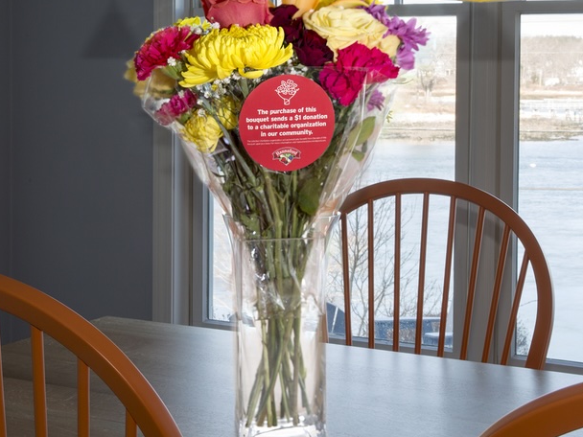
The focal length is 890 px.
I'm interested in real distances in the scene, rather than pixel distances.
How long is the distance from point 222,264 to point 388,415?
1.07 feet

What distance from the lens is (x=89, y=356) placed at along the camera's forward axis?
2.74ft

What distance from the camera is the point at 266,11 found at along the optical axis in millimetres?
1094

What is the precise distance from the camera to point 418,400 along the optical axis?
4.36 feet

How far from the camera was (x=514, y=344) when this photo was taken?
2662 mm

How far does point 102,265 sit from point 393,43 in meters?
2.23

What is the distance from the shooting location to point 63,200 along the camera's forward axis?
321 centimetres

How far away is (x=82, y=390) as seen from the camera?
86 centimetres

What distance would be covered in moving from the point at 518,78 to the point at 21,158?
181cm

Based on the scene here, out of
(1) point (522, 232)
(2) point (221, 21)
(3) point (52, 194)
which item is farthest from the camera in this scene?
(3) point (52, 194)

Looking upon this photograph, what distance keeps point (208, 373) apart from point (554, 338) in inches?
57.1

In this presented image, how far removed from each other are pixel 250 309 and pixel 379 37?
1.23 feet

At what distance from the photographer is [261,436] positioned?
114 centimetres

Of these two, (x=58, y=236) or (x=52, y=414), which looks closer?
(x=52, y=414)

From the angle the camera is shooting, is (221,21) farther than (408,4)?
No

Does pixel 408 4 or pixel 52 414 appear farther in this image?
pixel 408 4

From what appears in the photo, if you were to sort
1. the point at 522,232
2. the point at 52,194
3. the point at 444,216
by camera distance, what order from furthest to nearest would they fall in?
the point at 52,194
the point at 444,216
the point at 522,232

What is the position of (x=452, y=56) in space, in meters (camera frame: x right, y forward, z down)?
(0.49, 2.65, -0.49)

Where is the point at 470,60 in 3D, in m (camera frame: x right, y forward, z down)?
(0.53, 2.61, -0.47)

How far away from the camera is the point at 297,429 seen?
3.76 feet

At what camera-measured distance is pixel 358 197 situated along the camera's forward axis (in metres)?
1.89

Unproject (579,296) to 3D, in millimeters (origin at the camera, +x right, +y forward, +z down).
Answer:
(840, 2557, 228)

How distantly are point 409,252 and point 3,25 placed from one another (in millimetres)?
1675
